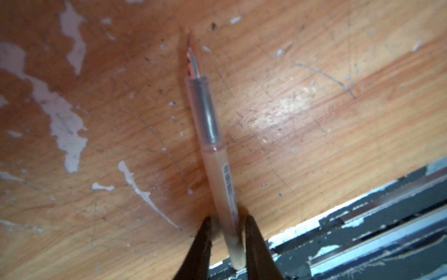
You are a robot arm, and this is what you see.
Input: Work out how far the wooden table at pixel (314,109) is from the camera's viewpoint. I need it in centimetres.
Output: About 7.8 centimetres
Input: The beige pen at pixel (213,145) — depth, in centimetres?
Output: About 7.2 centimetres
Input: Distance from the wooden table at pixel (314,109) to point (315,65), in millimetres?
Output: About 19 millimetres
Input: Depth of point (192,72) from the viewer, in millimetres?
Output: About 64 millimetres
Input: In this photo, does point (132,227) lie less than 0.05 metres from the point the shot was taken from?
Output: No
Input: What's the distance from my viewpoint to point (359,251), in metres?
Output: About 0.124 metres
